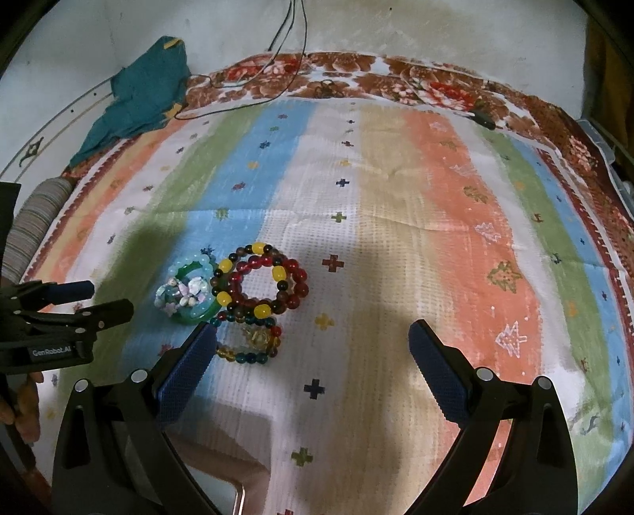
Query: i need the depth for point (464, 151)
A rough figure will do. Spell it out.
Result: Thirty-five centimetres
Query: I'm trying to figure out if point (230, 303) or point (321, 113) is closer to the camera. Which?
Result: Point (230, 303)
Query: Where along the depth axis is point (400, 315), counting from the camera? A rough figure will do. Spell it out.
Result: Twenty centimetres
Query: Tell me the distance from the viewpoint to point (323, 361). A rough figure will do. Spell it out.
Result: Eighteen centimetres
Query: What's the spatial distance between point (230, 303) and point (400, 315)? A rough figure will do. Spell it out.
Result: Fifteen centimetres
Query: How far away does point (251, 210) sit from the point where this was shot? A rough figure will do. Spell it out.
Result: Twenty-eight centimetres
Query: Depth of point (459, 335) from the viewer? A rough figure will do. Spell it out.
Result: Eighteen centimetres
